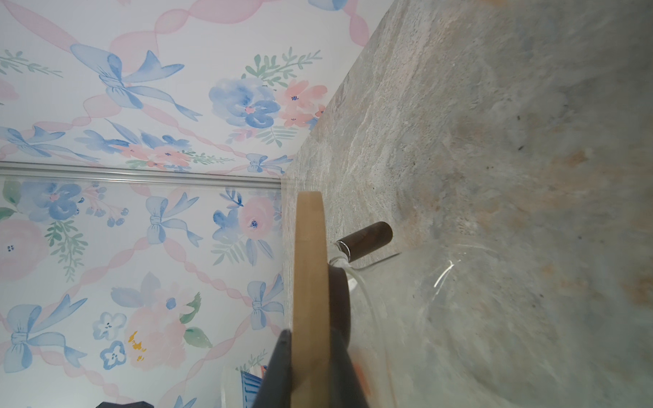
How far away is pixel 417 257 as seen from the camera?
241 millimetres

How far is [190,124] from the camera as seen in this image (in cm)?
52.2

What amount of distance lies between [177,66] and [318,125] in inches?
10.26

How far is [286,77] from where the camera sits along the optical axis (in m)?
0.412

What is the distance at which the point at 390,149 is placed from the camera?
0.932 ft

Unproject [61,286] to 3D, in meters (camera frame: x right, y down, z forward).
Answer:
(-0.708, 0.207, 0.597)

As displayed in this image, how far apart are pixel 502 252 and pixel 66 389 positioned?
0.950 metres

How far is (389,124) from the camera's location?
0.942 feet

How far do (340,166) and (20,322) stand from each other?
0.870 metres

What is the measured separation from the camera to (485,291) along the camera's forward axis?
7.13 inches

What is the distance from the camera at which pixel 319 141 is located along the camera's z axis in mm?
490

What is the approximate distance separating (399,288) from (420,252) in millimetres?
50

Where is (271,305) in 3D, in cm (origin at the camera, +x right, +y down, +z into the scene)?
(-18.8, 31.9, 80.4)

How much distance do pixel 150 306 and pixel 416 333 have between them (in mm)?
750

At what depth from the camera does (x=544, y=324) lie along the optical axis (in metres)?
0.149

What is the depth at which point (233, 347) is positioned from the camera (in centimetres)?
73.1

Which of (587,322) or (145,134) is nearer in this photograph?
(587,322)

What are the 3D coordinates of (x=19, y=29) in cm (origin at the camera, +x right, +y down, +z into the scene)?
(-40.9, -22.0, 29.4)

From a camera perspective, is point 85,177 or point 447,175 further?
point 85,177

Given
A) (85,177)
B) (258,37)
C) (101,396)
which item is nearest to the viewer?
(258,37)

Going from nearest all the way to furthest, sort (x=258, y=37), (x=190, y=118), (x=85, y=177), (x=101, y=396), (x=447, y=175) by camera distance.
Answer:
1. (x=447, y=175)
2. (x=258, y=37)
3. (x=190, y=118)
4. (x=101, y=396)
5. (x=85, y=177)

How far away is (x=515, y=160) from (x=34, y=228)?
40.16 inches
